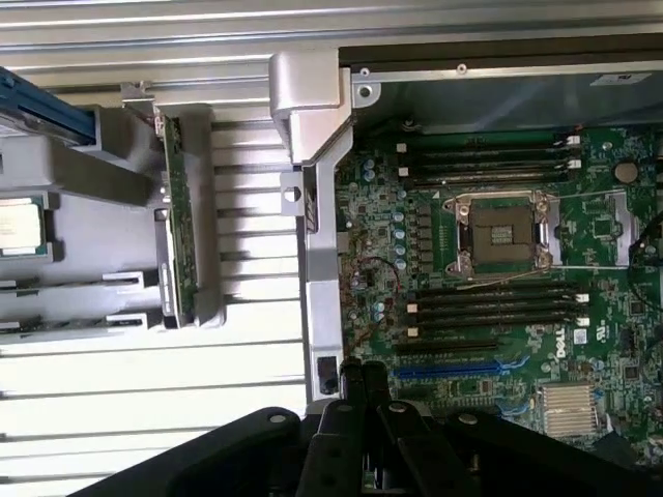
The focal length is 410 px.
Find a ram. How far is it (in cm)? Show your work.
Location: (179, 217)
Opposite edges: (172, 118), (189, 321)
Size in pixels = √((189 − 172)² + (321 − 118)²) = 204 px
Physical size ≈ 15.9 cm
Depth = focal length × physical size / size in pixels = 410 × 15.9 / 204 = 32.0 cm
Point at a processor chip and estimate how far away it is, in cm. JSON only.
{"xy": [20, 226], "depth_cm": 35.3}
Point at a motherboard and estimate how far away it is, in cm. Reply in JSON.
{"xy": [383, 206], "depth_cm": 35.9}
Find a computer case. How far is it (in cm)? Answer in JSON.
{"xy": [321, 113], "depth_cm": 21.1}
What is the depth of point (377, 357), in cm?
36.2
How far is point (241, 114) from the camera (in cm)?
37.4
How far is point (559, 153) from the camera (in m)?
0.351
